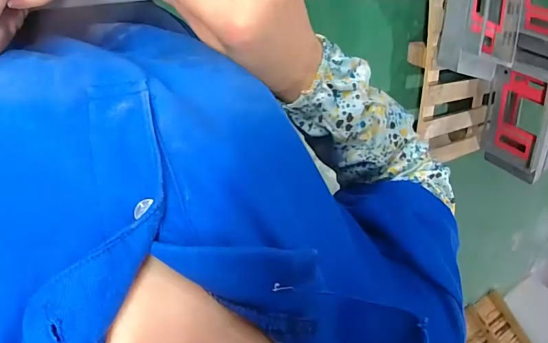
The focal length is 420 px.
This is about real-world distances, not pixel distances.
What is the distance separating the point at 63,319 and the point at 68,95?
0.364ft

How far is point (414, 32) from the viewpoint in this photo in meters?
1.796

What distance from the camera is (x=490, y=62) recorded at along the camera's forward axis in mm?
1800

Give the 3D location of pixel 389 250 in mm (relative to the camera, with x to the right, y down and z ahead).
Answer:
(75, 49, 260)

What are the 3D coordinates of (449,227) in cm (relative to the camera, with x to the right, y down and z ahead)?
(13.7, 4.4, 30.4)

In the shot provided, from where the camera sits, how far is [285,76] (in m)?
0.269

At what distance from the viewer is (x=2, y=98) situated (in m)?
0.169

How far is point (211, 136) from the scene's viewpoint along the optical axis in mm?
206

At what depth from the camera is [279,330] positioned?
0.166m

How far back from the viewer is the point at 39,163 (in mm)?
167

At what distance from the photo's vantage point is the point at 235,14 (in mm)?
224

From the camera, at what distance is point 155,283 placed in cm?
16.9

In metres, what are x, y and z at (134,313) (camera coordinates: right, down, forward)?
(-0.053, 0.059, 0.159)
